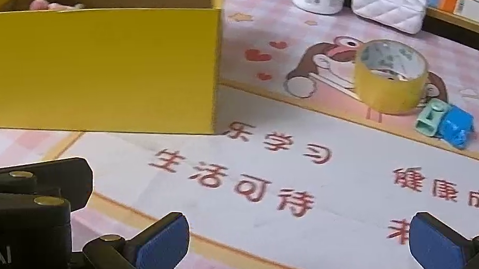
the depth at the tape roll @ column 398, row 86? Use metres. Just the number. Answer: 0.41
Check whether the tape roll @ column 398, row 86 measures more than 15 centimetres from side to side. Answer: no
